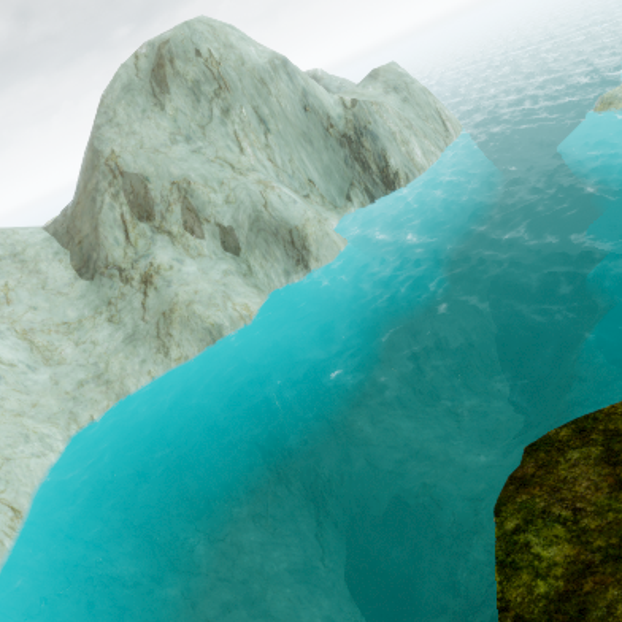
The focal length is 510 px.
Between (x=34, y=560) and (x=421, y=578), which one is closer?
(x=34, y=560)

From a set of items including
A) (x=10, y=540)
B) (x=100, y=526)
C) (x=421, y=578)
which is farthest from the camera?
(x=421, y=578)

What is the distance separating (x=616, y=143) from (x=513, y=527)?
27611 millimetres

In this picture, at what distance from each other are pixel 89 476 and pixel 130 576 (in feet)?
12.4

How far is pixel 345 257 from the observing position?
2486 cm

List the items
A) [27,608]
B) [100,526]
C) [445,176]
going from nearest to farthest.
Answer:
[27,608] → [100,526] → [445,176]

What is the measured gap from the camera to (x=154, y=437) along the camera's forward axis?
19368 millimetres

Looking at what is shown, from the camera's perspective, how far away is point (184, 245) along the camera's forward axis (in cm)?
2342

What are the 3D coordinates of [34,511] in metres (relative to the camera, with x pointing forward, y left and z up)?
(15.51, 8.66, -6.20)

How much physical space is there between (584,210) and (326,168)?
16.4 m

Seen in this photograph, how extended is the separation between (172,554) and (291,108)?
23180 mm

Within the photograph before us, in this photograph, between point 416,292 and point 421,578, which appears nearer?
point 421,578

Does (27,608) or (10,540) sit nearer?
(27,608)

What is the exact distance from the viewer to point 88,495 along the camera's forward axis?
1721 centimetres

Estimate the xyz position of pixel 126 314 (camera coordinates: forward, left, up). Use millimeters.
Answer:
(21797, 8248, -136)

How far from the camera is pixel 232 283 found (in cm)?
2258

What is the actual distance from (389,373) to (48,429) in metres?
14.3

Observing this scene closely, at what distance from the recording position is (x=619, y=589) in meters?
3.53

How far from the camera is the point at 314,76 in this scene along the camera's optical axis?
4401 centimetres

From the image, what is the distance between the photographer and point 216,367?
20696 mm

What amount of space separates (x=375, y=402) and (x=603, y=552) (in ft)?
61.6

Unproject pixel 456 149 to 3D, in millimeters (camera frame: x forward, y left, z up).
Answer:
(35023, -9689, 11080)

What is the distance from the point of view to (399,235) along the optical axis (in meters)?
29.5
